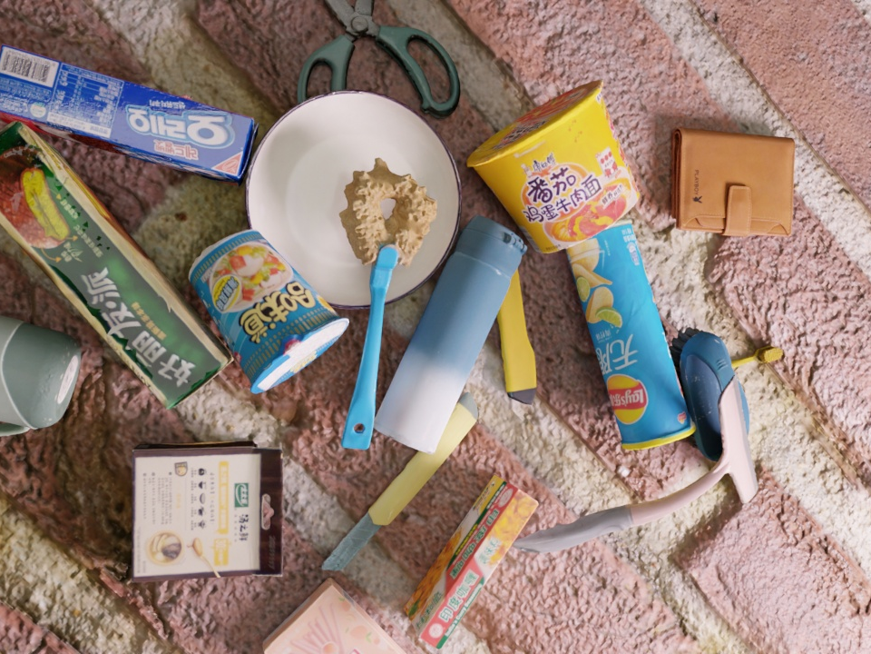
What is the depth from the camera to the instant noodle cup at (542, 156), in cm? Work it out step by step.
Edges: (466, 165), (601, 82)
Physical size across the line of sight ≈ 14.5 cm
Apparent size = √((601 - 466)² + (165 - 82)²) = 158 px
Focal length ≈ 830 px
Depth = focal length · physical size / apparent size = 830 · 14.5 / 158 = 76.2 cm
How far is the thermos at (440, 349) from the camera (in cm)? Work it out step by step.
Edges: (501, 224), (401, 443)
Physical size across the line of sight ≈ 22.2 cm
Apparent size = √((501 - 401)² + (443 - 224)²) = 241 px
Depth = focal length · physical size / apparent size = 830 · 22.2 / 241 = 76.5 cm
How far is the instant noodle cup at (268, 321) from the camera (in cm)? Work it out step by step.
Edges: (229, 234), (305, 367)
Physical size across the line of sight ≈ 12.5 cm
Apparent size = √((305 - 229)² + (367 - 234)²) = 153 px
Depth = focal length · physical size / apparent size = 830 · 12.5 / 153 = 67.8 cm
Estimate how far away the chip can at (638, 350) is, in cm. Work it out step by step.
Edges: (597, 233), (660, 446)
Physical size across the line of sight ≈ 21.2 cm
Apparent size = √((660 - 597)² + (446 - 233)²) = 222 px
Depth = focal length · physical size / apparent size = 830 · 21.2 / 222 = 79.3 cm
